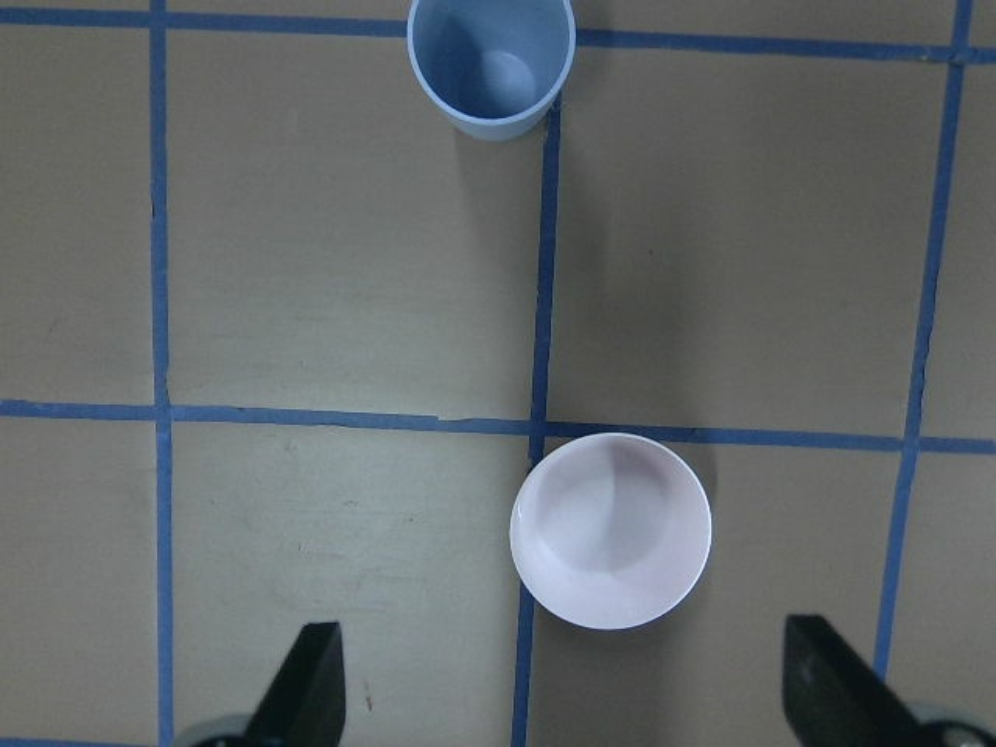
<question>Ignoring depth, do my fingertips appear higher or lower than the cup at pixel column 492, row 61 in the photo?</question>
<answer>lower</answer>
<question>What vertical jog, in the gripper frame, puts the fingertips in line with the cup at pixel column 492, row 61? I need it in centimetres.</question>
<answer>up 21.5 cm</answer>
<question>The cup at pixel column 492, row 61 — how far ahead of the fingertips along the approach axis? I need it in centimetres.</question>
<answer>30.1 cm</answer>
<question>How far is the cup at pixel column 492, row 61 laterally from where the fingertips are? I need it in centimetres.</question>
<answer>left 2.1 cm</answer>
